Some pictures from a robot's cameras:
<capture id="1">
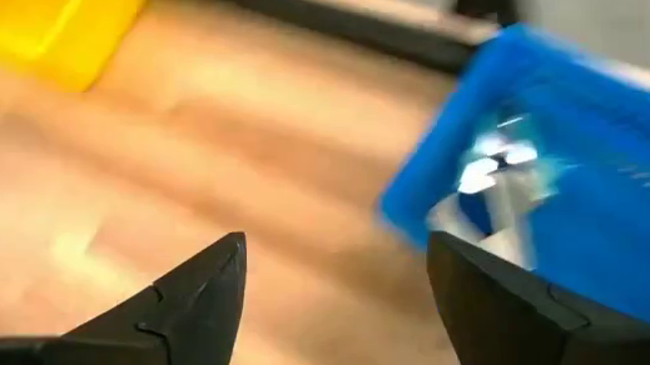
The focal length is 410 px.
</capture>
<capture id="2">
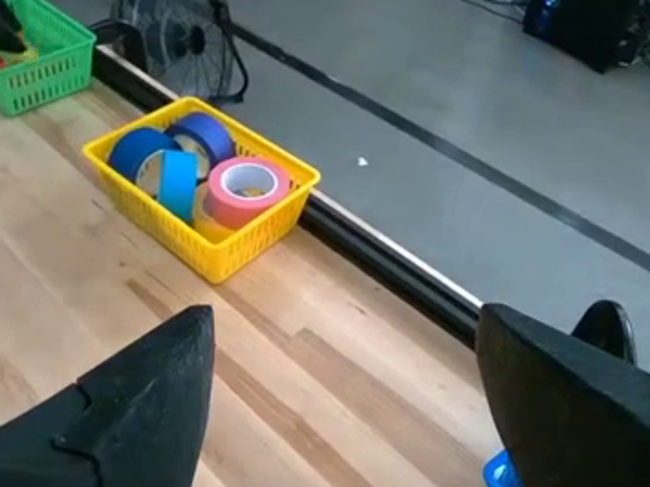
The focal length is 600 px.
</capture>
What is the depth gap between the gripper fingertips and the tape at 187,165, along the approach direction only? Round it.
~0.33 m
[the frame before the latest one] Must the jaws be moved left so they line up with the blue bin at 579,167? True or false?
False
